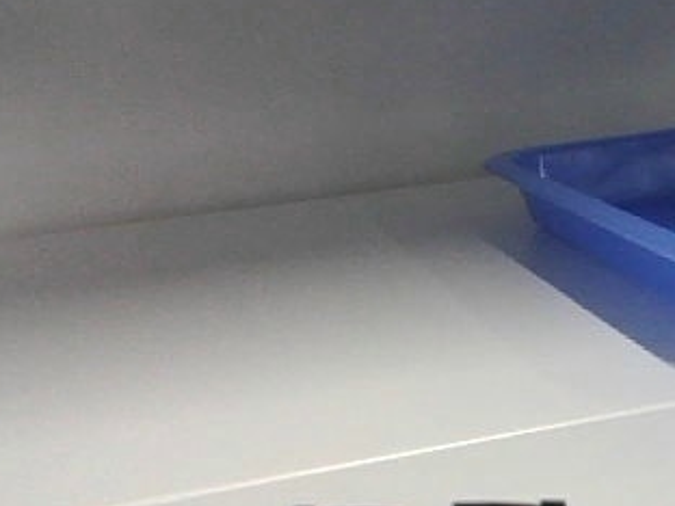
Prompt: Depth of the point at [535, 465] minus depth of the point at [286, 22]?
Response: Estimated -13.2 inches.

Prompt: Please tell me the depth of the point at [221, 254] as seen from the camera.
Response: It's roughly 19.8 inches from the lens.

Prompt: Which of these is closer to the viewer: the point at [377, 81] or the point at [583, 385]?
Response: I'd say the point at [583, 385].

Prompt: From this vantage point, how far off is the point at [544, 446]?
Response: Depth: 10.3 inches.

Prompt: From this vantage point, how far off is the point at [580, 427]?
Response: The depth is 10.6 inches.

